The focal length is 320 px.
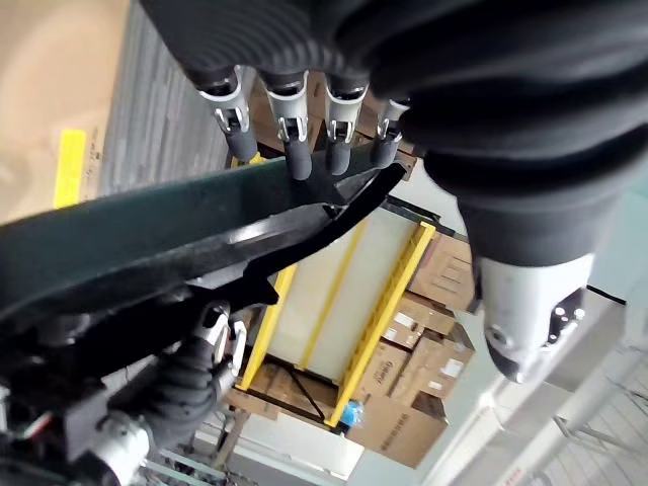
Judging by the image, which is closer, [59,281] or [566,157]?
[566,157]

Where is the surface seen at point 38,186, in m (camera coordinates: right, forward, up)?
(-0.331, 0.357, 0.083)

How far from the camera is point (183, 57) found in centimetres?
7.9

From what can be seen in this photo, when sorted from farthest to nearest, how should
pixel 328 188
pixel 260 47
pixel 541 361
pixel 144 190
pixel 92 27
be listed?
1. pixel 92 27
2. pixel 328 188
3. pixel 144 190
4. pixel 541 361
5. pixel 260 47

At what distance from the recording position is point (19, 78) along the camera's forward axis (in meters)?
0.28

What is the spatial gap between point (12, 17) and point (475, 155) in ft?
1.32

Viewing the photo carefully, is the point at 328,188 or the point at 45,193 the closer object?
the point at 328,188

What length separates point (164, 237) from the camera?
15.4 centimetres

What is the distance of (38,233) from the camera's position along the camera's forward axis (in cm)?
13.6

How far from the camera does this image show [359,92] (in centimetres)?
12.7

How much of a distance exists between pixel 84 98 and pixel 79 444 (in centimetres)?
37.0

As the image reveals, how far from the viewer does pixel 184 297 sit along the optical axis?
255 mm

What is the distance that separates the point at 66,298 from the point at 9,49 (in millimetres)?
262

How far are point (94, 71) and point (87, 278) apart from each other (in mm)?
350

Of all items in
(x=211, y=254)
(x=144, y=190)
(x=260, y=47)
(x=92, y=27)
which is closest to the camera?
(x=260, y=47)

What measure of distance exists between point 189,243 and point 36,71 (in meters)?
0.30

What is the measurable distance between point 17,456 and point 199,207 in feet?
0.52

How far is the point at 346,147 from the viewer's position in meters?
0.17

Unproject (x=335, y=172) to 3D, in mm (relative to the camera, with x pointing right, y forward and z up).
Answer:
(3, 193, 54)

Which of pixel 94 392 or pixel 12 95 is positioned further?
pixel 12 95

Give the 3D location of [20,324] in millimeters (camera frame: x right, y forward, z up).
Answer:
(-157, 158, -33)

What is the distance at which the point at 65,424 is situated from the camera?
155mm

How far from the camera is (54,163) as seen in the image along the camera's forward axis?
14.21 inches
